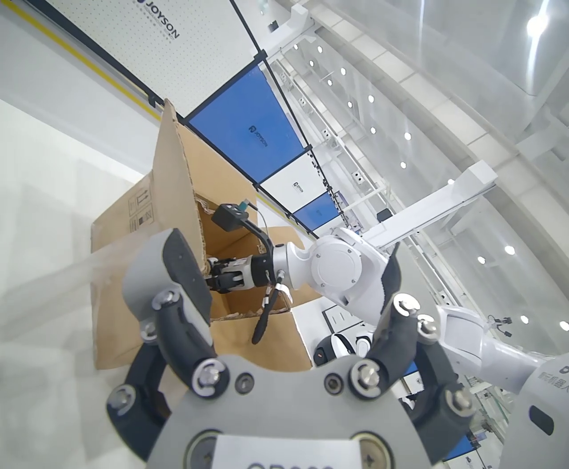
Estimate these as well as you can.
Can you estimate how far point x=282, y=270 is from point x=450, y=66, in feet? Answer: ~22.7 ft
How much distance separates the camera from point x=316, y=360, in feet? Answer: The depth is 7.1 ft.
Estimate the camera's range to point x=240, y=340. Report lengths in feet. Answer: Depth: 1.0 ft.
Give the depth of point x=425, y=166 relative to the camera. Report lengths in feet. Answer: 20.1 ft, roughly.
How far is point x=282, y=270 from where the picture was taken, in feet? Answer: Depth: 1.1 ft.
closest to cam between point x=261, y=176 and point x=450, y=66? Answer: That would be point x=261, y=176.
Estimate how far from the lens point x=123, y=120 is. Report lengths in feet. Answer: Somewhere near 5.0 ft.
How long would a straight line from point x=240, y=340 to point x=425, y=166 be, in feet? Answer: Looks like 24.4 ft.
